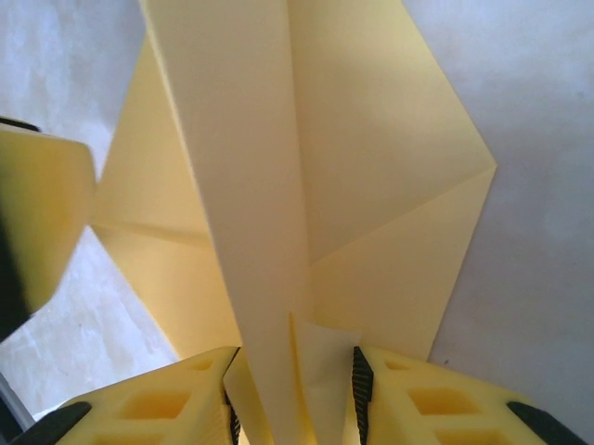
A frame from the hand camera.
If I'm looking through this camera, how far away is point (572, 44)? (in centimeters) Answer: Somewhere near 6.6 centimeters.
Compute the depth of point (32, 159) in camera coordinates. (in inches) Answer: Roughly 2.4 inches from the viewpoint.
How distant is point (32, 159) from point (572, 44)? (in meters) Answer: roughly 0.099 meters
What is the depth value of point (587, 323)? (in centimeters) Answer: Close to 6.9 centimeters.
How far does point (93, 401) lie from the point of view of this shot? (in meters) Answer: I'd estimate 0.065 meters.
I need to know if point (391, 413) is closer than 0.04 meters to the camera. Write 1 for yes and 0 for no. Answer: 0
